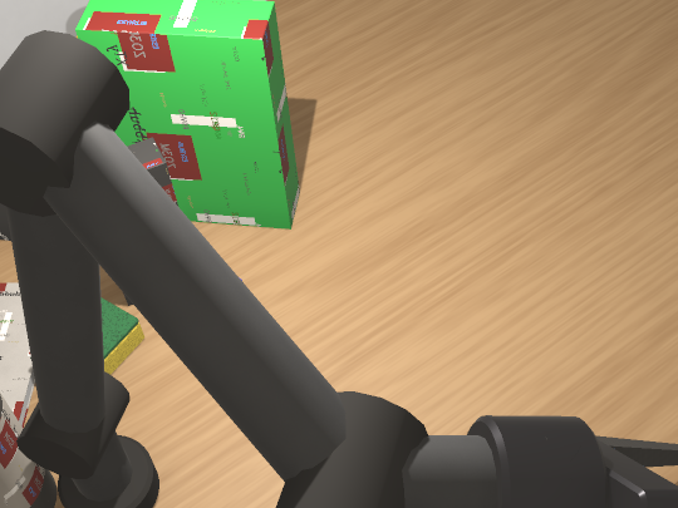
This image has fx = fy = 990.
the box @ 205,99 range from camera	0.971 m
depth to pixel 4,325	1.029 m
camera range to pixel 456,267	1.059 m
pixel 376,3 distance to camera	1.354 m
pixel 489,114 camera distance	1.204 m
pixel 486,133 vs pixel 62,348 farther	Pixel 486,133
